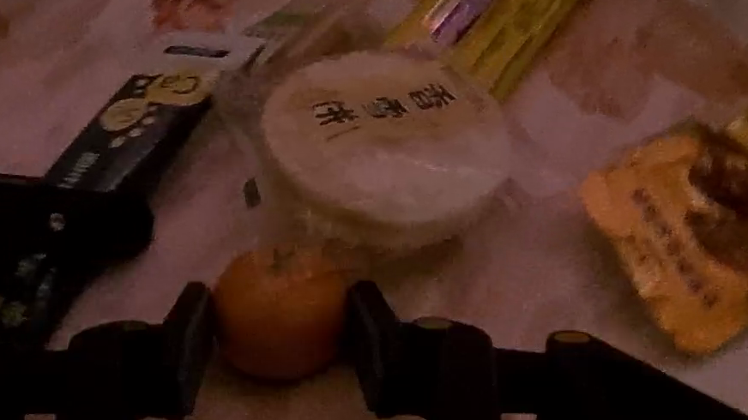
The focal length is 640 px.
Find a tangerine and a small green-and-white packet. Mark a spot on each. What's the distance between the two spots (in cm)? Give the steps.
Tangerine: at (279, 315), depth: about 13.0 cm
Small green-and-white packet: at (286, 27), depth: about 24.2 cm
Gap across the image: about 8.1 cm
Depth gap = 24.2 - 13.0 = 11.2 cm
Straight-line distance = sqrt(gap across the image^2 + depth gap^2) = sqrt(8.1^2 + 11.2^2) = 13.8 cm
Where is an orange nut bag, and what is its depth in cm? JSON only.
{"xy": [734, 212], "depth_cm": 14.0}
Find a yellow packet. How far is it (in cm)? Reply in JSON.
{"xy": [495, 14], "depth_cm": 23.2}
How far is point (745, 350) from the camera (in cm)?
12.5
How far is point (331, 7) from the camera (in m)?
0.28
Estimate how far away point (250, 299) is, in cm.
13.2
